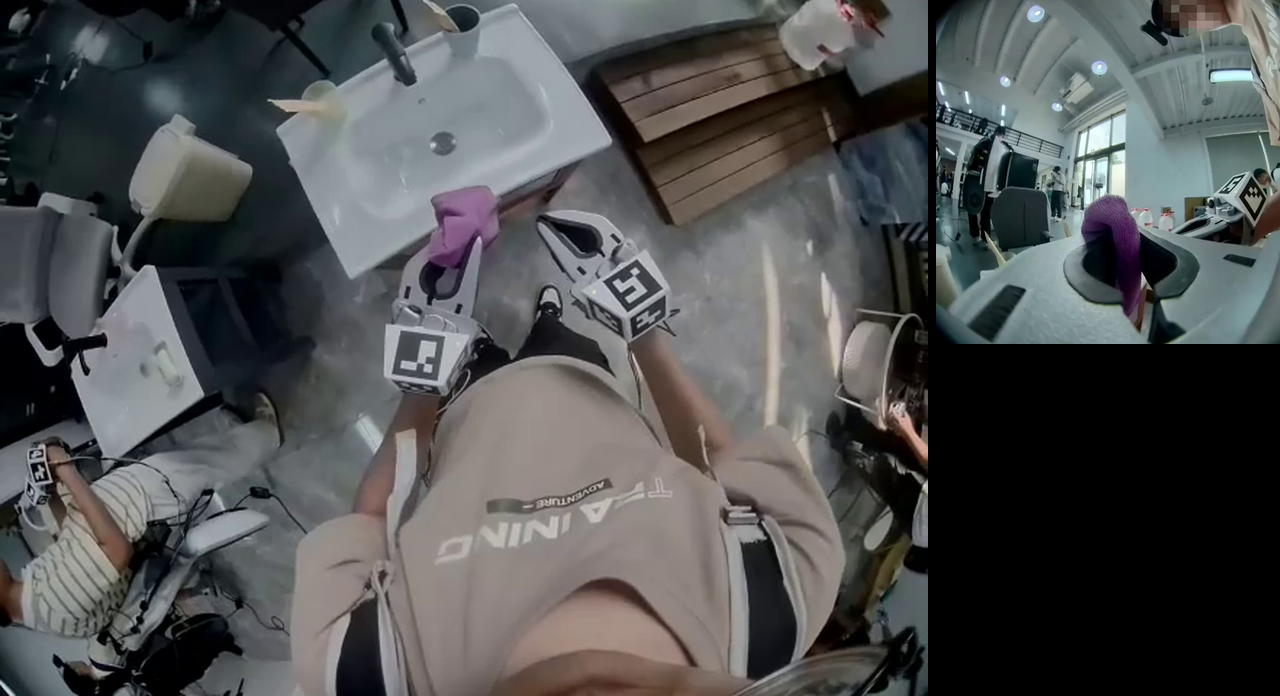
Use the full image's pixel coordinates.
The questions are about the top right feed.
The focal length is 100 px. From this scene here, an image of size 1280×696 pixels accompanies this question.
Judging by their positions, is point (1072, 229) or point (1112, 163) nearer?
point (1072, 229)

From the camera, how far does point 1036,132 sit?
5382 mm

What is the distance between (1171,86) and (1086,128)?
16.884ft

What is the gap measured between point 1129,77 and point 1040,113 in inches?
245.79

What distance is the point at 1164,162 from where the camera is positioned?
2.644 metres

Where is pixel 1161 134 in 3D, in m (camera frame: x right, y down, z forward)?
(1.410, -1.026, 2.543)

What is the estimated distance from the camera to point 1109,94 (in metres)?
4.097

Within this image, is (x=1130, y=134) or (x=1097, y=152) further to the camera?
(x=1097, y=152)

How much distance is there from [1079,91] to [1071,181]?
4.312 meters

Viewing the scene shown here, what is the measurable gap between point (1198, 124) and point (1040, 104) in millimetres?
7534

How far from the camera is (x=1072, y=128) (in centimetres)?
616.0

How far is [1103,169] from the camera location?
4.373 metres

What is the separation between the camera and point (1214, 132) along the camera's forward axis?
1840 mm

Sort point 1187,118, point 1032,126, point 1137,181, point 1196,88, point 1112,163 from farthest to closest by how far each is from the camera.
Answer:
point 1032,126 > point 1112,163 > point 1137,181 > point 1187,118 > point 1196,88

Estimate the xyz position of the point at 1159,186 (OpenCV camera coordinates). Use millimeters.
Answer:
(1388, 387, 2613)

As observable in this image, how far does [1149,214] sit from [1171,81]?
2.573 m

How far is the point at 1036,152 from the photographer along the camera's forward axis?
17.500 ft

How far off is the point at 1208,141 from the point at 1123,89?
3.461 m

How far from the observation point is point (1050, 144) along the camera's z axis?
19.774ft

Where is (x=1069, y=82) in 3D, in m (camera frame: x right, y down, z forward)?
(-1.865, -3.992, 3.929)

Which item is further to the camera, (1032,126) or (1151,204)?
(1032,126)

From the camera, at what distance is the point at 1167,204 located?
239.0cm

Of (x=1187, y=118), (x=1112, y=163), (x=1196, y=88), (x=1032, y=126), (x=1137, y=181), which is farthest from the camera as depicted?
(x=1032, y=126)
